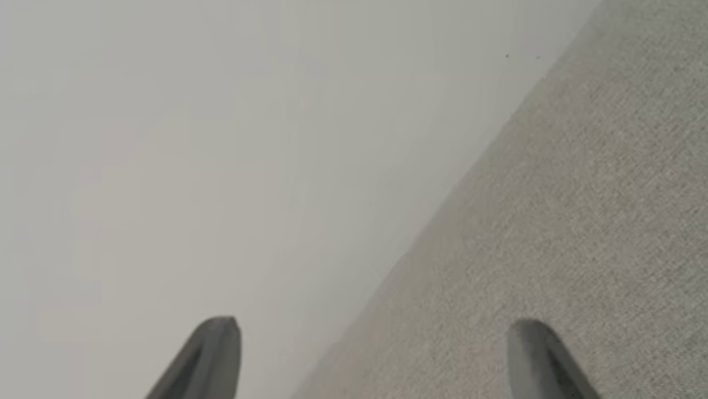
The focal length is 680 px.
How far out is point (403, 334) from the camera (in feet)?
1.219

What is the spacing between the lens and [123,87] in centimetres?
52.8

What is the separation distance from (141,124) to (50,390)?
0.258 metres

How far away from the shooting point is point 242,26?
52.6 cm

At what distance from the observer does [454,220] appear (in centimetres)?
39.5

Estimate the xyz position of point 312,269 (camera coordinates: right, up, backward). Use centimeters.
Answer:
(-3.6, -6.4, -60.9)

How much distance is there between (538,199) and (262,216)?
1.050 ft

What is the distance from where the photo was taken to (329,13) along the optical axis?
1.737 feet

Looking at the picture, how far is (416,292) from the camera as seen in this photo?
1.280 feet

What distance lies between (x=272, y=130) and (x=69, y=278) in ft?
0.694

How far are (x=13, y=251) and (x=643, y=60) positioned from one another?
1.619 ft

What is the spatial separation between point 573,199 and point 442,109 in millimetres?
295

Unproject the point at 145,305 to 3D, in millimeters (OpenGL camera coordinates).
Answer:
(-180, -93, -592)

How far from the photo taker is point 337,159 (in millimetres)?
575

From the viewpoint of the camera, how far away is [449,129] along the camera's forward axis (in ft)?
1.883

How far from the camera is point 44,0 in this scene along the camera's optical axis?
0.497m

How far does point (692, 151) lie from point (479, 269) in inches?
4.72

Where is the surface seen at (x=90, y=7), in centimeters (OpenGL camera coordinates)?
(-19.2, 14.0, -50.4)
